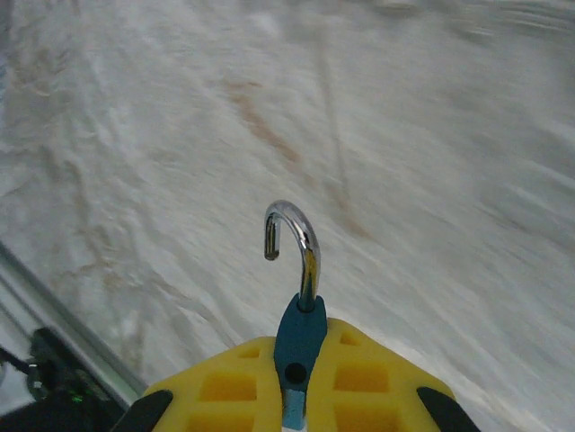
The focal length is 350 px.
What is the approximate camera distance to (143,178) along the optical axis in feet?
0.81

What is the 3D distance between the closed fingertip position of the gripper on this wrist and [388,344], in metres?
0.08

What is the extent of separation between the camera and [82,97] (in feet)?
0.94

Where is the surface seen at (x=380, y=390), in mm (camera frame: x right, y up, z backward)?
(18, -33, -67)

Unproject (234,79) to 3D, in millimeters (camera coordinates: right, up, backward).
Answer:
(-31, 78, -199)

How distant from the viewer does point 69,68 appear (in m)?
0.29

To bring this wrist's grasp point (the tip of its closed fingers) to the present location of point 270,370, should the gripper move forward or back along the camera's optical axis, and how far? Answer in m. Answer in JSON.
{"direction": "back", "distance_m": 0.023}

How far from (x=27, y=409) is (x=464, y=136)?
1.115ft

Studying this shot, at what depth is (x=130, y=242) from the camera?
258 millimetres

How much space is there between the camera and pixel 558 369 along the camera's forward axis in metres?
0.13

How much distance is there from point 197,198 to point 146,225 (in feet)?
0.18

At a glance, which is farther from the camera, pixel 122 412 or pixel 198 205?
pixel 122 412

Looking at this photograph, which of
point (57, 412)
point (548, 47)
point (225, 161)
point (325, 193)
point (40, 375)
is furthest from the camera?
point (40, 375)

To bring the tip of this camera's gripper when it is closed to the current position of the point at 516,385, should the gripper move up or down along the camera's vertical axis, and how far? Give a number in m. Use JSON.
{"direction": "down", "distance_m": 0.029}

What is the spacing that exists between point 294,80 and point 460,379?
156 mm

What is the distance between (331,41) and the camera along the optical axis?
16.7 centimetres

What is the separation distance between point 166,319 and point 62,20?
0.880 feet

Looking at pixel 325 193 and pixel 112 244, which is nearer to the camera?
pixel 325 193

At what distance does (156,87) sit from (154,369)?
197 millimetres

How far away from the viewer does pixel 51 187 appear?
31.8 cm

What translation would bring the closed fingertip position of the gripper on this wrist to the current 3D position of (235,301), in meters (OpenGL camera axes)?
(-0.032, -0.014, -0.112)

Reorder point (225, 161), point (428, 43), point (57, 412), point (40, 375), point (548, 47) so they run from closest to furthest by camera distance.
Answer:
point (548, 47), point (428, 43), point (225, 161), point (57, 412), point (40, 375)

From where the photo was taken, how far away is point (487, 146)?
134 mm

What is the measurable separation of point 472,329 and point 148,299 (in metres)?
0.21

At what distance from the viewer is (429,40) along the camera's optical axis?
144 millimetres

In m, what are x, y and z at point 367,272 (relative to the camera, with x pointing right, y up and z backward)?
(0.036, -0.026, -0.162)

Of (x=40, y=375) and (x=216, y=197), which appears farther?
(x=40, y=375)
